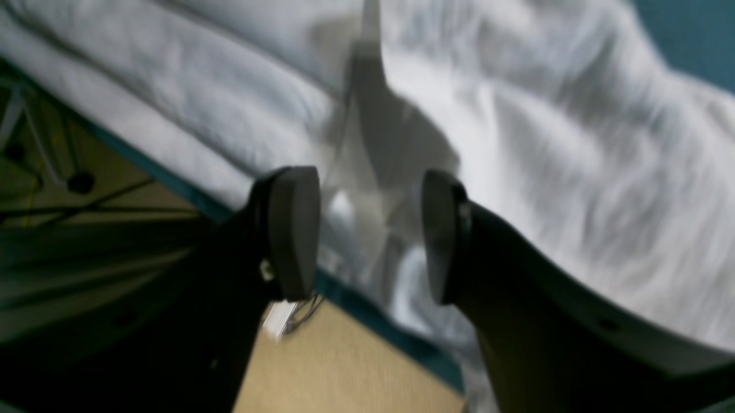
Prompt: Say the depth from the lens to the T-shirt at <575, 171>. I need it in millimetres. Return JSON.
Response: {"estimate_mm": 146}

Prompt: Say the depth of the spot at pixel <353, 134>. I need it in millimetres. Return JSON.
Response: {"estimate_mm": 168}

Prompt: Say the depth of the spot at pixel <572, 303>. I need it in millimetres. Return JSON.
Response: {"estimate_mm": 58}

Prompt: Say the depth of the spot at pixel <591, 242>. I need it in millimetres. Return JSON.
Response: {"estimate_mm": 146}

